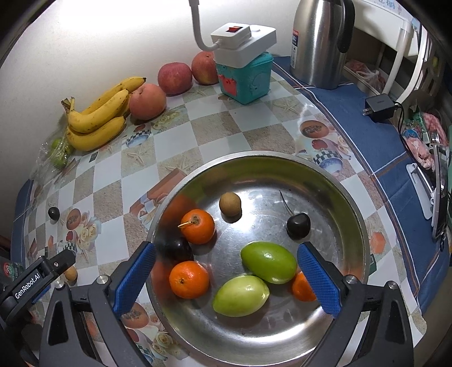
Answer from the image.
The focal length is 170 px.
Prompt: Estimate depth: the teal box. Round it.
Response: From the lens, the teal box is about 23 centimeters away.

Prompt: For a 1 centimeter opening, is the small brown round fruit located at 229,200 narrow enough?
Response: no

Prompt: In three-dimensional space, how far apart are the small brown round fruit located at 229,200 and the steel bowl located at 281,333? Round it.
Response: The straight-line distance between the small brown round fruit located at 229,200 and the steel bowl located at 281,333 is 16 centimeters.

